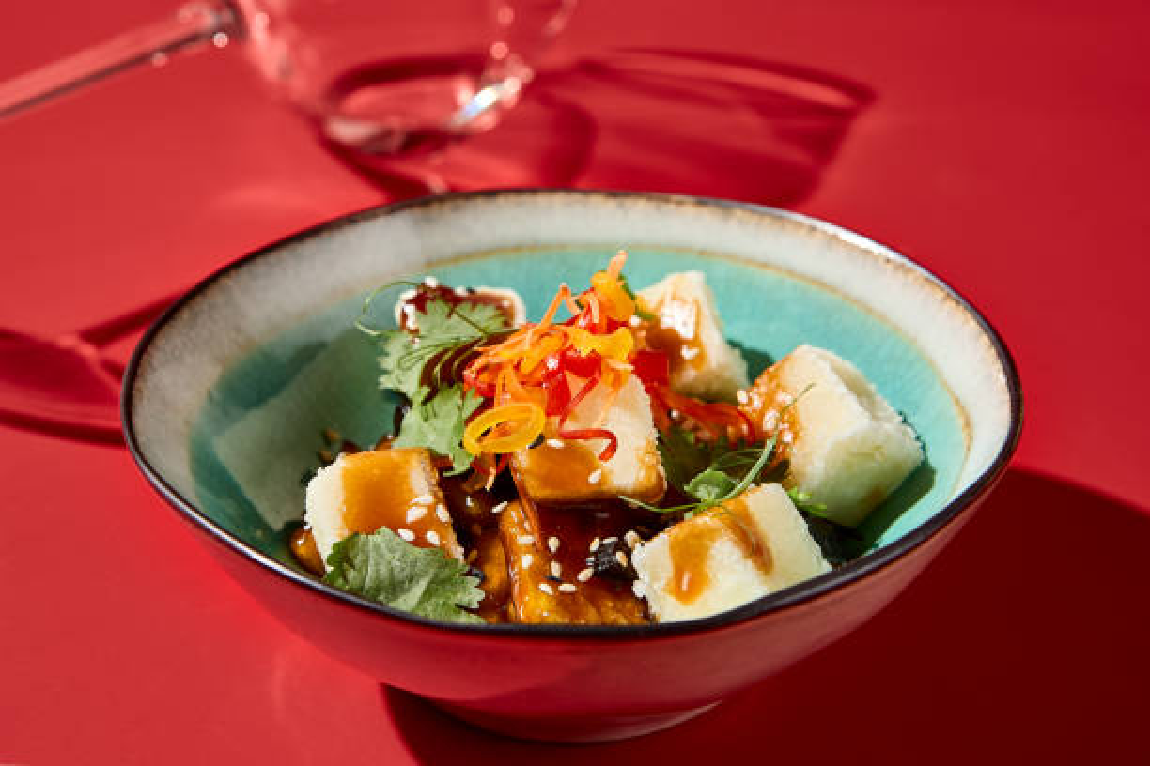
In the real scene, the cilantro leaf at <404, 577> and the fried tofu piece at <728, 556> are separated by 2.4 inches, point to point.
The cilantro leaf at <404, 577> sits 12.1 inches from the camera.
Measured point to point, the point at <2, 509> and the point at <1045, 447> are 10.1 inches apart.
